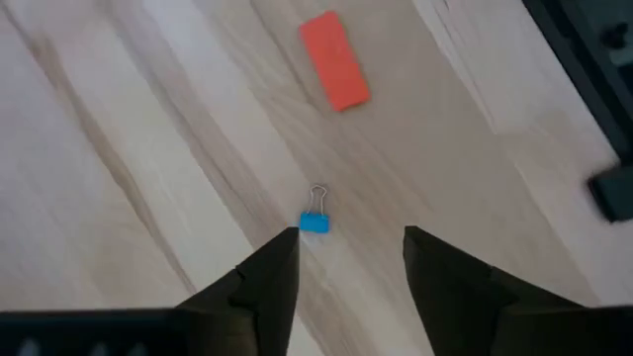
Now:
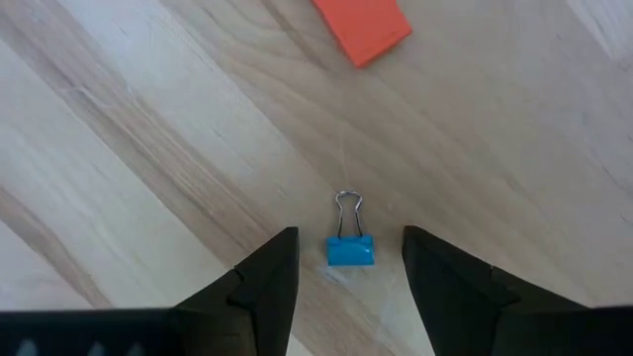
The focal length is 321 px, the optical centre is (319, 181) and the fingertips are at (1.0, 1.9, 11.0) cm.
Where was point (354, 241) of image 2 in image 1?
[317, 216]
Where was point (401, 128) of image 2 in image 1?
[357, 152]
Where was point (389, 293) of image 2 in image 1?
[336, 256]
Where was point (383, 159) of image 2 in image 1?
[343, 169]
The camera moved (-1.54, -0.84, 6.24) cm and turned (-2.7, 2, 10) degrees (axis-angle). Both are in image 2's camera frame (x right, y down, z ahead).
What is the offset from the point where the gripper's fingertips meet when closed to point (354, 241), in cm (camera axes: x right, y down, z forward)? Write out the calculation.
Match in image 1: (317, 216)
Lens distortion: small
Without the rotation = (317, 216) rotated by (2.7, -2, -10) degrees = (311, 202)
Shift in x = 311 - 354 = -43 px
Pixels from centre = 311 - 319 = -8 px
Depth = (focal length * move right - pixels from centre * move ahead) / shift = (321 * (-1.54) - (-8) * 6.24) / (-43) = (-494.34 - (-49.92)) / (-43) = -444.42 / (-43) = 10.3 cm
Right of the camera = (x - centre x) * depth / focal length = (354 - 319) * 10.3 / 321 = 1.1 cm
Down from the camera = (y - centre y) * depth / focal length = (241 - 181) * 10.3 / 321 = 1.9 cm
Offset = (right, down, depth) - fingertips = (1.1, 1.9, 10.3) - (1.0, 1.9, 11.0) = (0.1, 0.0, -0.7) cm
If I closed now, would that point be between the fingertips? yes
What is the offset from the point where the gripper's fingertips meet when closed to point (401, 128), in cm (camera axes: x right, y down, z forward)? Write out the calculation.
Match in image 1: (357, 152)
Lens distortion: small
Without the rotation = (357, 152) rotated by (2.7, -2, -10) degrees = (339, 132)
Shift in x = 339 - 401 = -62 px
Pixels from centre = 339 - 319 = 20 px
Depth = (focal length * move right - pixels from centre * move ahead) / shift = (321 * (-1.54) - 20 * 6.24) / (-62) = (-494.34 - 124.8) / (-62) = -619.14 / (-62) = 10.0 cm
Right of the camera = (x - centre x) * depth / focal length = (401 - 319) * 10.0 / 321 = 2.6 cm
Down from the camera = (y - centre y) * depth / focal length = (128 - 181) * 10.0 / 321 = -1.7 cm
Offset = (right, down, depth) - fingertips = (2.6, -1.7, 10.0) - (1.0, 1.9, 11.0) = (1.6, -3.6, -1.0) cm
If I closed now, would that point be between the fingertips? no
